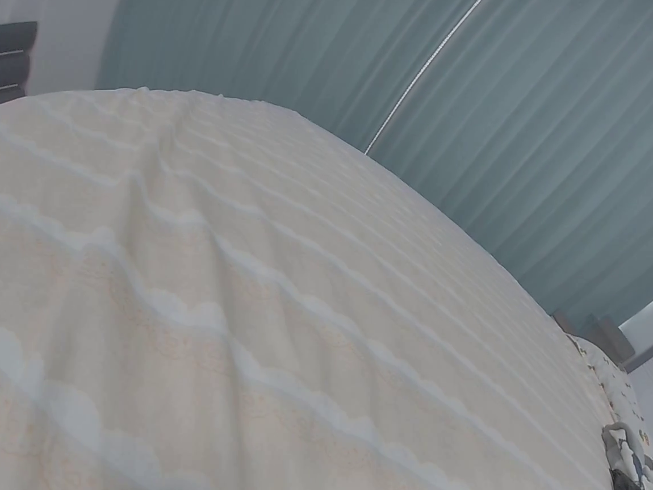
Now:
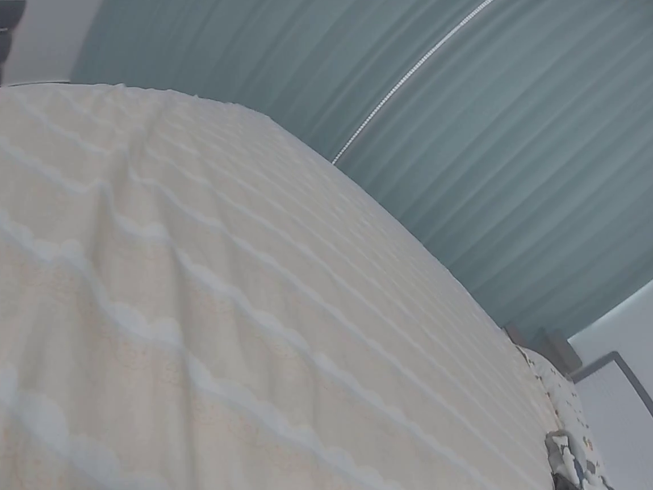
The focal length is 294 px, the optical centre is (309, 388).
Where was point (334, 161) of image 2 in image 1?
[367, 151]
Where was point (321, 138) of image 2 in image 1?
[350, 129]
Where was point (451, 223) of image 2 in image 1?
[491, 208]
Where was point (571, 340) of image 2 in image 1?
[623, 326]
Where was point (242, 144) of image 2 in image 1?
[274, 137]
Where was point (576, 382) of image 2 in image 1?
[630, 373]
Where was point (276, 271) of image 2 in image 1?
[321, 256]
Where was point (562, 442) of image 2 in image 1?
[620, 436]
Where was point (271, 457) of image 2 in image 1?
[328, 454]
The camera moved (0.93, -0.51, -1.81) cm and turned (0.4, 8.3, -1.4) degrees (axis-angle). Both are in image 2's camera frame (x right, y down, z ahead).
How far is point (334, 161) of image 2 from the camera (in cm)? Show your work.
Same point in image 1: (367, 151)
Lens distortion: too large to triangulate
Depth ≈ 118.2 cm
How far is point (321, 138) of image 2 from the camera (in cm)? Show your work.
Same point in image 1: (350, 129)
Lens distortion: too large to triangulate
Depth ≈ 111.6 cm
